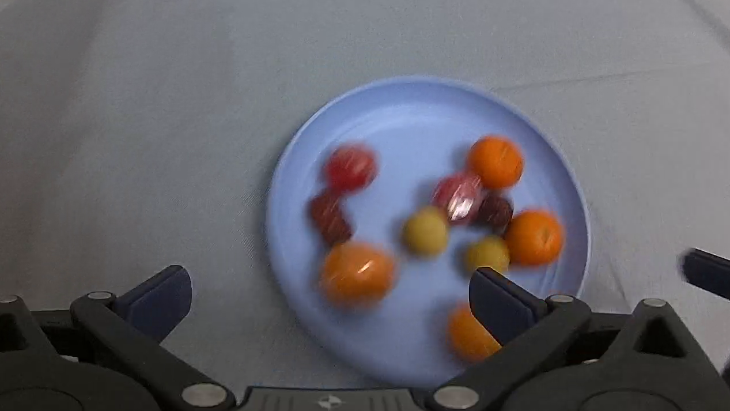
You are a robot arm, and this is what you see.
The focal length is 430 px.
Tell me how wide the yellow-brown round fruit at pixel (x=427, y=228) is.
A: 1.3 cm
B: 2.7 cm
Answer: B: 2.7 cm
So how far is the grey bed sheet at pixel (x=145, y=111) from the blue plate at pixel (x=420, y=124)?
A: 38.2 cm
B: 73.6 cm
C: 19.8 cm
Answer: C: 19.8 cm
